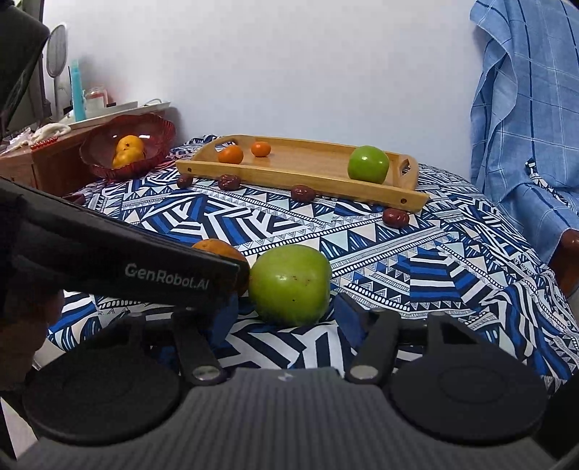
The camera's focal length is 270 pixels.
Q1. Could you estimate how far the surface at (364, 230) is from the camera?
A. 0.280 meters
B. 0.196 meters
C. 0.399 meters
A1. A

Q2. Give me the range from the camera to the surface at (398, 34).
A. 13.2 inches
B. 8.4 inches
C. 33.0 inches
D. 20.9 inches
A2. D

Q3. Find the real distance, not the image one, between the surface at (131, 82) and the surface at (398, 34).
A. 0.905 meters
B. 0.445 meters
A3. A

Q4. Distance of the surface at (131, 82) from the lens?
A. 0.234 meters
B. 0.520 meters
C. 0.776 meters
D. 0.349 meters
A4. C

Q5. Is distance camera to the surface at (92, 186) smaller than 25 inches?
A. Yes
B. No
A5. A

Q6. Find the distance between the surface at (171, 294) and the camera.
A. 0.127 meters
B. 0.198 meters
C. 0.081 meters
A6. C

